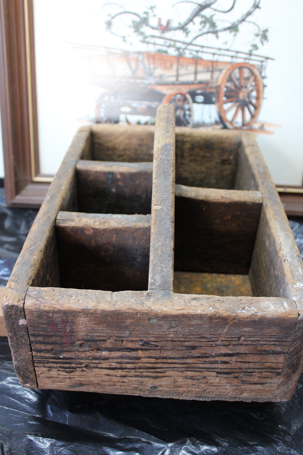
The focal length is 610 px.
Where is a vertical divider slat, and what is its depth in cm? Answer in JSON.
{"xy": [163, 201], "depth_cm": 72.6}
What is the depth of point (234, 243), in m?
0.856
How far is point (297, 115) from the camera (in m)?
0.997
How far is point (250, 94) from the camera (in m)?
0.998
